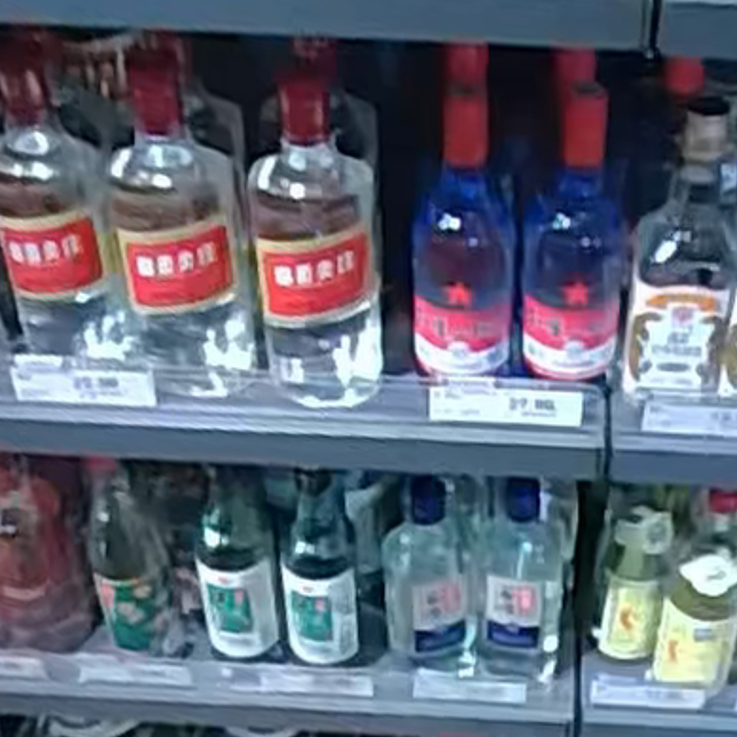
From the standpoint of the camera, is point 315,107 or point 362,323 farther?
point 362,323

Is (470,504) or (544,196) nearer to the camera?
(544,196)

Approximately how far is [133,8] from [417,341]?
30.9cm

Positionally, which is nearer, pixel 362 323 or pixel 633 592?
pixel 362 323

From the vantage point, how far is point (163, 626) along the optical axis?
1199 millimetres

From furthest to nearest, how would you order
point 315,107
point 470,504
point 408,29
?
point 470,504 > point 315,107 > point 408,29

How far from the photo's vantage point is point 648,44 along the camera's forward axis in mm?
757

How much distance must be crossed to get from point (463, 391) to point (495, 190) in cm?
14.8

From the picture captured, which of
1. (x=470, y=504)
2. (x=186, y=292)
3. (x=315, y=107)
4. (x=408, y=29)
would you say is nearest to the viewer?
(x=408, y=29)

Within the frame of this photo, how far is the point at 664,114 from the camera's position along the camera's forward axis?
106.4 cm

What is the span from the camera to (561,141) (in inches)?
34.30

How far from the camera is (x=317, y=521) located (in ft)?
3.635

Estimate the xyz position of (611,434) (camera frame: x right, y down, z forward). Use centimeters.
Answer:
(17.5, 4.8, 95.8)

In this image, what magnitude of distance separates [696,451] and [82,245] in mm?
452

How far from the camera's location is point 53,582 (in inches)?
46.36

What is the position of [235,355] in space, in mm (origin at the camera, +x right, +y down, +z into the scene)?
(-96, -9, 994)

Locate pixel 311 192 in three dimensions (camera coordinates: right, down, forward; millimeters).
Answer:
(-36, -114, 883)

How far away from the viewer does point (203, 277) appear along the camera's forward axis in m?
0.944

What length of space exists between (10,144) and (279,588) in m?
0.429

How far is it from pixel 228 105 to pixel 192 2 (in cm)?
21.1

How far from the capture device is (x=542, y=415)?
95.7 centimetres

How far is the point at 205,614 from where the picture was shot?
3.969 ft

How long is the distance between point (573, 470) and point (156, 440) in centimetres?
30.6
